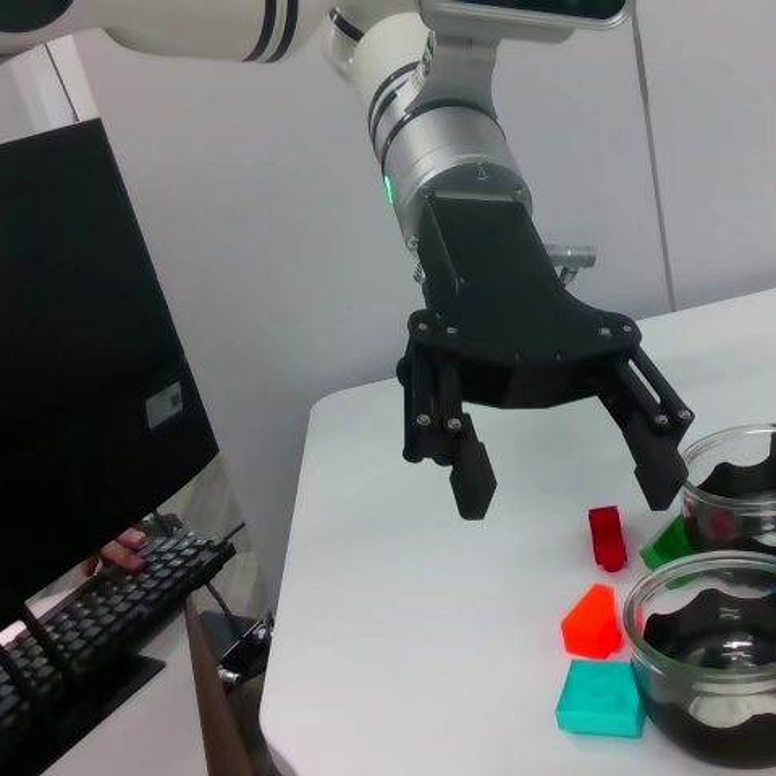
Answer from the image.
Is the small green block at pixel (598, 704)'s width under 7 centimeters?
Yes

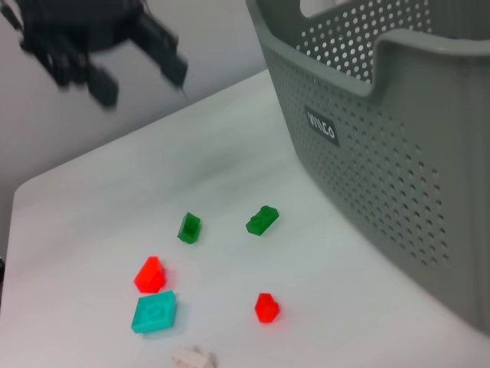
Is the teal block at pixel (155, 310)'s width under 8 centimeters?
Yes

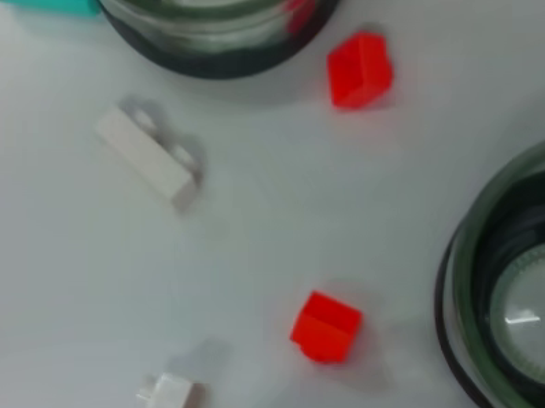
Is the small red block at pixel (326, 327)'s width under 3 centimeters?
Yes

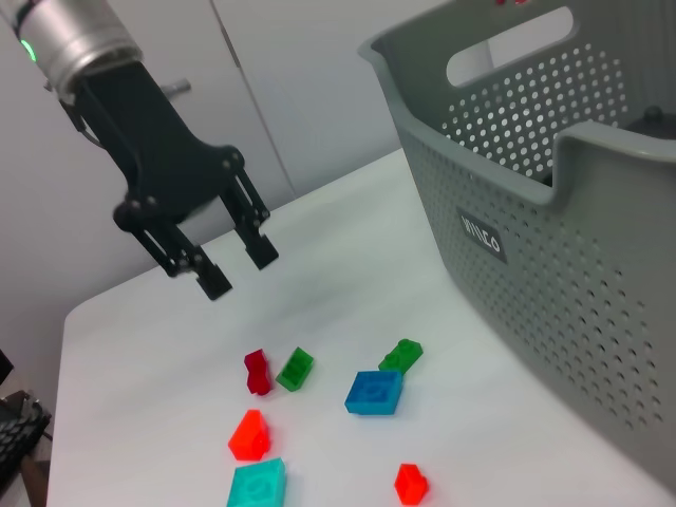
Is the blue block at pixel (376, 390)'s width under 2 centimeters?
No

